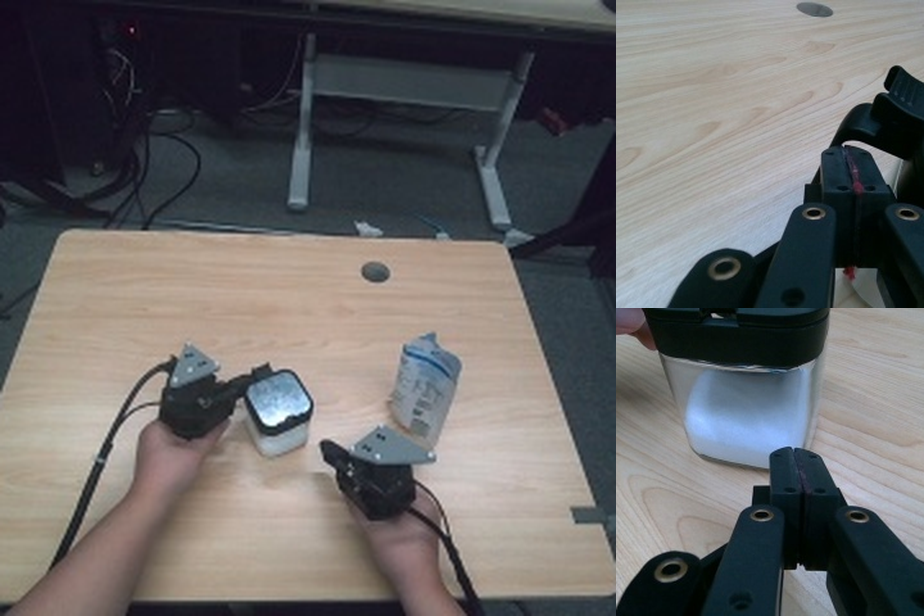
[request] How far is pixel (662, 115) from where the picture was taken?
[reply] About 8 inches.
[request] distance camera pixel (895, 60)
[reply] About 11 inches.
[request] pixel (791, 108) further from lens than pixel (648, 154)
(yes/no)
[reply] Yes.
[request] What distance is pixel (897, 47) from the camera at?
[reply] About 12 inches.
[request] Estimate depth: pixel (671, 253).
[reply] About 5 inches.
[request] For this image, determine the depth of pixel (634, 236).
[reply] About 6 inches.
